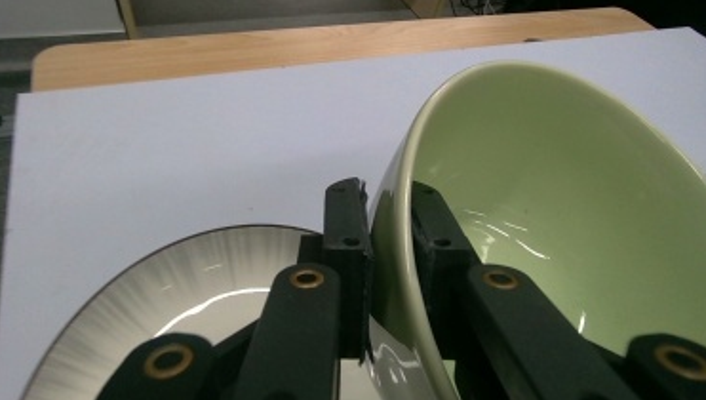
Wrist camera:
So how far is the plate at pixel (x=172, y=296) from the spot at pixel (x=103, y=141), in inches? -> 5.5 in
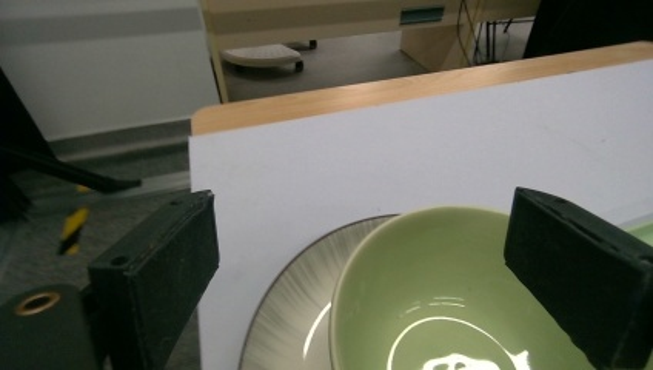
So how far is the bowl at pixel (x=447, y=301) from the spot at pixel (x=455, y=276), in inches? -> 0.6 in
